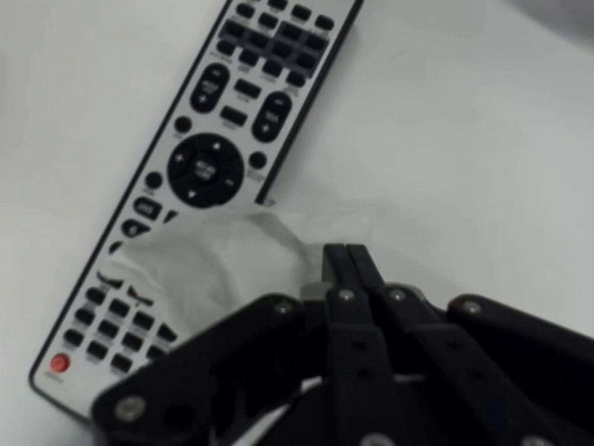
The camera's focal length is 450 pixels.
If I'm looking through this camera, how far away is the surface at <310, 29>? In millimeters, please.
183
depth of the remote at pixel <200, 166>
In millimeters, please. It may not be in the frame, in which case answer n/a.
173
